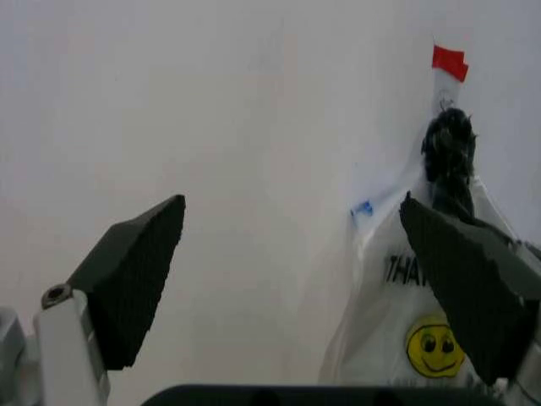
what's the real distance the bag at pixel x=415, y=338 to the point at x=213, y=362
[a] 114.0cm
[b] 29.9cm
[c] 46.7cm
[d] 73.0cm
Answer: b
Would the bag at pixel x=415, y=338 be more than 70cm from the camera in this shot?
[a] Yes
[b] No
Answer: b
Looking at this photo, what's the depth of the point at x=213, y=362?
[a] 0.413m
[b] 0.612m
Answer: a
